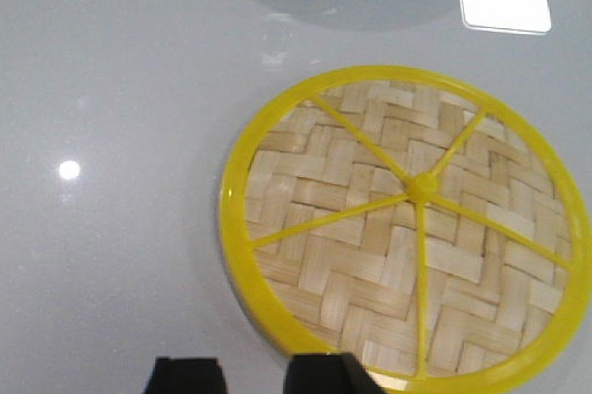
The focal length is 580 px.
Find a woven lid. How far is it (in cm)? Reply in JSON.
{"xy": [407, 231], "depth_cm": 31.5}
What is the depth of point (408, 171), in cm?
33.1
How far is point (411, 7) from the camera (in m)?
0.434
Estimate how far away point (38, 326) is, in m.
0.317
